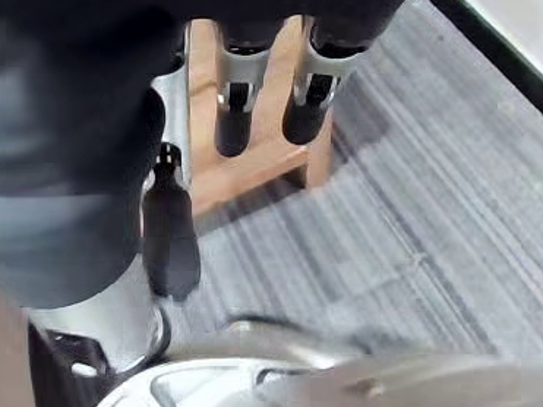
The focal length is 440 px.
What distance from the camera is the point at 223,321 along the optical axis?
0.572 metres

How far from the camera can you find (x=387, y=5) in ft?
0.312

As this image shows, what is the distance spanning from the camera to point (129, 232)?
7.6 cm

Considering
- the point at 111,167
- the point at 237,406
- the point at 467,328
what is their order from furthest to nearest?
the point at 467,328, the point at 237,406, the point at 111,167

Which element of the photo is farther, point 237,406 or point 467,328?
point 467,328

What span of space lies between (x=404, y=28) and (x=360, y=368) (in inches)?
28.10

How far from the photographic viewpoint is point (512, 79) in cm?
70.5

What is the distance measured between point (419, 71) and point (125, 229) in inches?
28.42

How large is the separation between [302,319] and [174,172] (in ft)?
1.503

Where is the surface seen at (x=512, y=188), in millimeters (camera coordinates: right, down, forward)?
(297, -15, 637)

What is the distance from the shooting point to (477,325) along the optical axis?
0.562 meters

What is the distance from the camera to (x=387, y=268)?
594 mm

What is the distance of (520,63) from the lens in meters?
0.697

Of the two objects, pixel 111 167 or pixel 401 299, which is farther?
pixel 401 299

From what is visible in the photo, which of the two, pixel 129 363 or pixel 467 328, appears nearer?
pixel 129 363

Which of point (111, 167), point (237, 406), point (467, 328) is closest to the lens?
point (111, 167)

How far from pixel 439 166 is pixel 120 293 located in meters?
0.619

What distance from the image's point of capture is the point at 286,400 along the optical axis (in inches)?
4.52

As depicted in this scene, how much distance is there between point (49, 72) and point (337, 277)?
0.563 m

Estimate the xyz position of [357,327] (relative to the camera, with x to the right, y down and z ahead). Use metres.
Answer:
(0.104, 0.153, 0.562)

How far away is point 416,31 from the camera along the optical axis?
2.494 ft

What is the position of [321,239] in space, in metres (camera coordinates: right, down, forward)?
(0.064, 0.049, 0.616)

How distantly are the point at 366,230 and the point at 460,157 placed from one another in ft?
0.523
